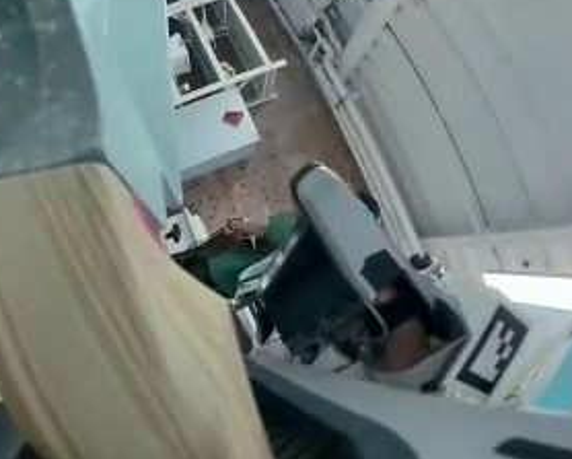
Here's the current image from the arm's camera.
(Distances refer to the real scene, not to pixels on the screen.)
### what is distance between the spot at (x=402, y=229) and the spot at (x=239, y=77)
6.5 ft

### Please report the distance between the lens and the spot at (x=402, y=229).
9.6 ft

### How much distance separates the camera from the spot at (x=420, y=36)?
7.1 ft

